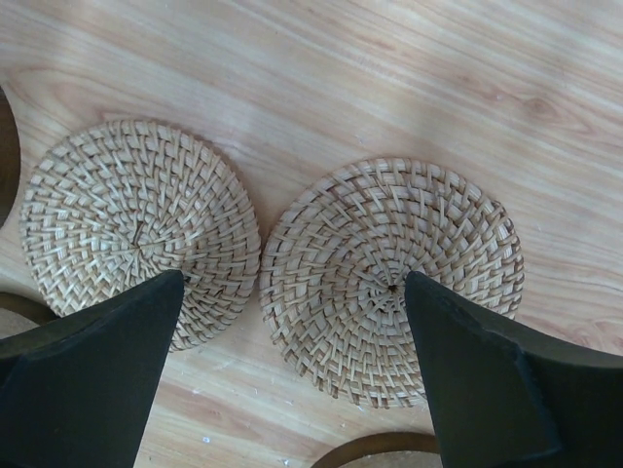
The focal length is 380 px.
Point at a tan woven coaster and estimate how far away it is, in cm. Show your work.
Position in the image: (380, 219)
Endpoints: (293, 364), (477, 188)
Size in pixels = sqrt((477 - 293)**2 + (364 - 188)**2) = 255 px
Real size ~ 10.6 cm
Distance = focal length * real size / size in pixels = 380 * 10.6 / 255 = 15.8 cm
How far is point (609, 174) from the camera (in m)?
0.145
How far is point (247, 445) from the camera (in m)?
0.178
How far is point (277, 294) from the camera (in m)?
0.161
